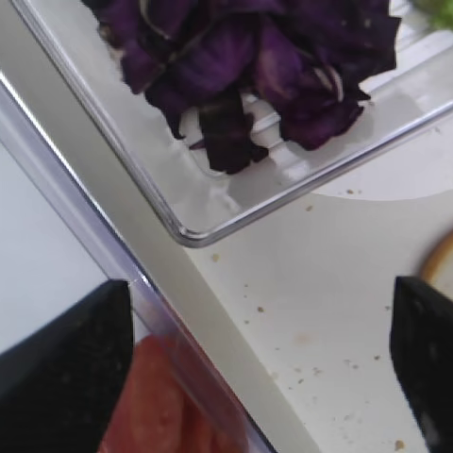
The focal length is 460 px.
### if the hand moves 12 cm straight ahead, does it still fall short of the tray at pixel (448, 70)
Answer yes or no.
no

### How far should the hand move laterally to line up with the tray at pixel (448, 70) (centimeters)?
7 cm right

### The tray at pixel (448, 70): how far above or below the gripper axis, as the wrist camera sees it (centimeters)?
5 cm up

